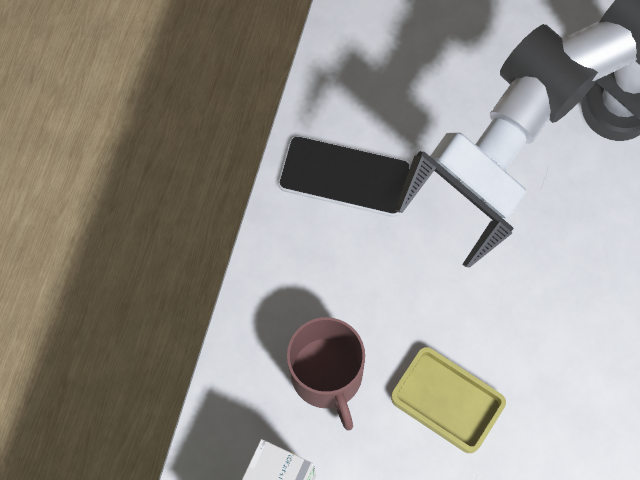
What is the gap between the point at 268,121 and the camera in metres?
2.01

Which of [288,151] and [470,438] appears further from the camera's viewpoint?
[288,151]

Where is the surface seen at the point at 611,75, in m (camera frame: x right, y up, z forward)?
(0.343, 0.194, 1.239)

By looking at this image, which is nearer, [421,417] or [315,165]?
[421,417]

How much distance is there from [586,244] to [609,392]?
182mm

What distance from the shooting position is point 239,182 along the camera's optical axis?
1.97 metres

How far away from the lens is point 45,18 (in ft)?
6.84

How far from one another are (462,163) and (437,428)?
0.34 meters

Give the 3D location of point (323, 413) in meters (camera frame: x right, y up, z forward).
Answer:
(0.004, -0.203, 1.232)

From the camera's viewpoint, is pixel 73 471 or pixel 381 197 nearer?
pixel 381 197

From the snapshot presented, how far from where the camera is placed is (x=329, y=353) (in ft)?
4.10

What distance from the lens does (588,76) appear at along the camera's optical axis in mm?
1040

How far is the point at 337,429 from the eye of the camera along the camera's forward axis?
1.23m

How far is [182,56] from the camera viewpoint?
80.89 inches

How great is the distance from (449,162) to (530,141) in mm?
97

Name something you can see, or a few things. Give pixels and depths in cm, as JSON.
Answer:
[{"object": "phone", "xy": [343, 175], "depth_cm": 131.3}, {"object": "mug", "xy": [327, 364], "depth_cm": 124.5}]

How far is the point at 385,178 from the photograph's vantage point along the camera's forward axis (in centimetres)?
131.1

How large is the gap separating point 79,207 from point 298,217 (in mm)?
780
